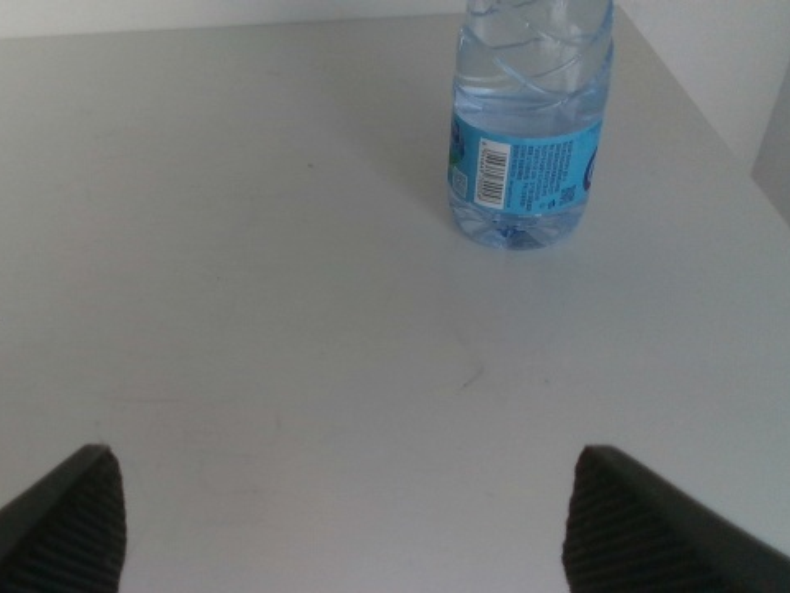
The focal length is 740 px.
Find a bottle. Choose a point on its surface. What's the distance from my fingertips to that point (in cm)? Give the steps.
Where the fingertips would meet: pixel (342, 501), depth: about 11.9 cm
Bottle: pixel (532, 73), depth: about 29.9 cm
Forward = object depth - fingertip depth = 29.9 - 11.9 = 18.0 cm
Right of the fingertips: about 8.7 cm
Down from the fingertips: about -12.3 cm
Straight-line distance = sqrt(forward^2 + right^2 + down^2) = sqrt(18.0^2 + 8.7^2 + (-12.3)^2) = 23.5 cm
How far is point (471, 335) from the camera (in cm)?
31.0
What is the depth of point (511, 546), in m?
0.235
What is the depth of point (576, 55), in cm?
29.6
